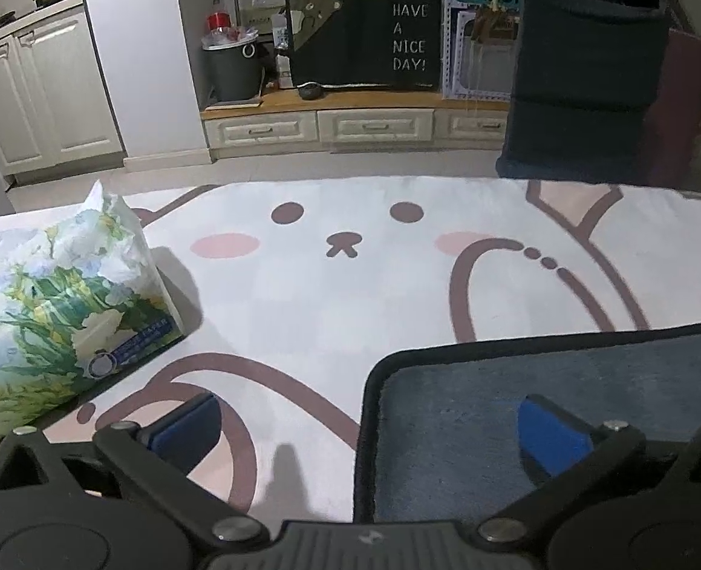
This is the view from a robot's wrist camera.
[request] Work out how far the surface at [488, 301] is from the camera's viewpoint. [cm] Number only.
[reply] 26.3
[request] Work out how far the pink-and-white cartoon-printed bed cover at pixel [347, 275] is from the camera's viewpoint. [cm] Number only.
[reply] 28.4
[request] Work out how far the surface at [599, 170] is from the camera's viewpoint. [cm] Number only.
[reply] 95.4
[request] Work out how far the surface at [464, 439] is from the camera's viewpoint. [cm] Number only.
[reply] 19.2
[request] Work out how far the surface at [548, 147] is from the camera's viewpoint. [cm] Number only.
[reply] 95.3
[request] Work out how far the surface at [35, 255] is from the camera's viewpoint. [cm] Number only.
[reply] 19.7
